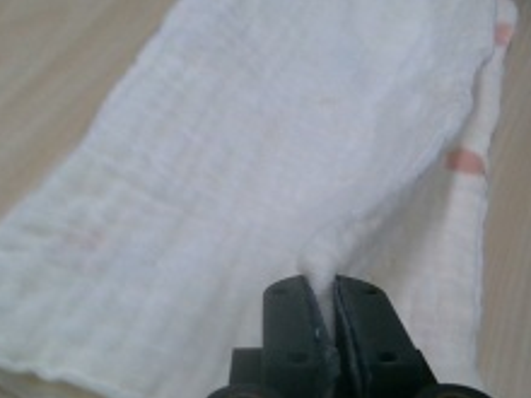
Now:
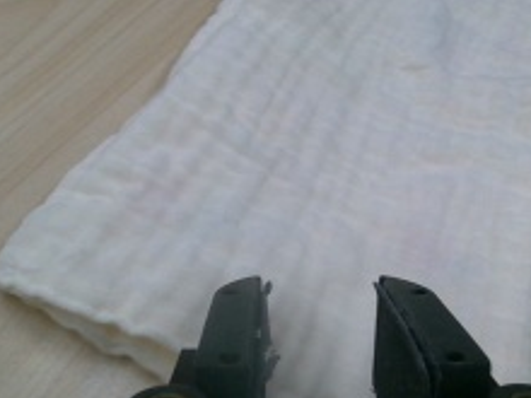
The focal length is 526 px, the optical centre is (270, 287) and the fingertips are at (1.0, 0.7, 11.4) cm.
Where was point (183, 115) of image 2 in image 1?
[100, 167]
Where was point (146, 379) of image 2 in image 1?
out of view
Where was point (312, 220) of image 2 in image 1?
[229, 254]
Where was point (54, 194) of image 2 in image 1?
out of view
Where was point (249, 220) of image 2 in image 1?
[167, 260]
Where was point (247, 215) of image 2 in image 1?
[164, 256]
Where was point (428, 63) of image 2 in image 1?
[343, 97]
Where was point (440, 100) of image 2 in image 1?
[353, 130]
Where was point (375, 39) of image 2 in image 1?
[292, 77]
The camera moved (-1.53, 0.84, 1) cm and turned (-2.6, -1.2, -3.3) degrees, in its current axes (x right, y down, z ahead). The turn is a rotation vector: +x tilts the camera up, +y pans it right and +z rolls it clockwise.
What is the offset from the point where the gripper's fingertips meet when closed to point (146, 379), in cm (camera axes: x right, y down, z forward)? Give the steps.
In image 1: out of view, so can't triangulate
Depth by eye: about 12.6 cm
Right of the camera = (x - centre x) * depth / focal length = (146 - 270) * 12.6 / 526 = -3.0 cm
Down from the camera = (y - centre y) * depth / focal length = (379 - 287) * 12.6 / 526 = 2.2 cm
Offset = (right, down, depth) - fingertips = (-3.0, 2.2, 12.6) - (1.0, 0.7, 11.4) = (-4.0, 1.5, 1.2) cm
Would the fingertips close on that exact spot? maybe
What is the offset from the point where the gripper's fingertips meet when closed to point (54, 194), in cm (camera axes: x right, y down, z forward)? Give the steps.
In image 1: out of view, so can't triangulate
Depth by eye: about 14.5 cm
Right of the camera = (x - centre x) * depth / focal length = (54 - 270) * 14.5 / 526 = -6.0 cm
Down from the camera = (y - centre y) * depth / focal length = (194 - 287) * 14.5 / 526 = -2.6 cm
Offset = (right, down, depth) - fingertips = (-6.0, -2.6, 14.5) - (1.0, 0.7, 11.4) = (-7.0, -3.3, 3.1) cm
Would the fingertips close on that exact spot? no
